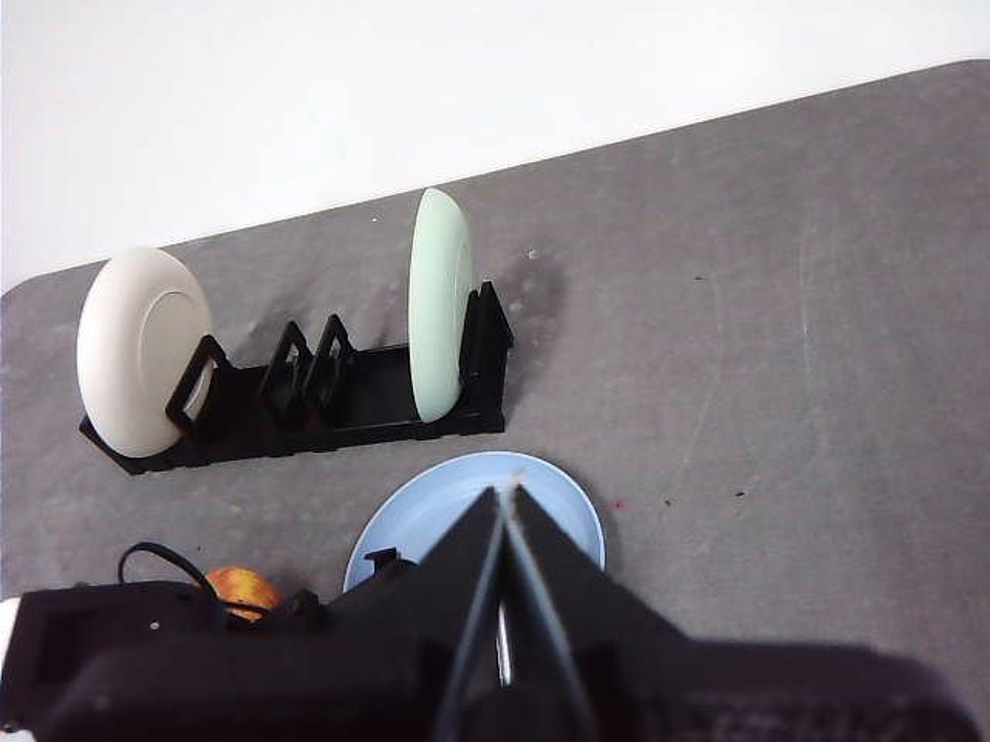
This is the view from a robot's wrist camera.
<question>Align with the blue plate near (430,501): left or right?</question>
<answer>Left</answer>
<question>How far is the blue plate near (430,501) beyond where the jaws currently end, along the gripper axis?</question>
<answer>~376 mm</answer>
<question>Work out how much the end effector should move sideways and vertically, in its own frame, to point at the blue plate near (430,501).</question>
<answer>62 mm left, then 235 mm down</answer>
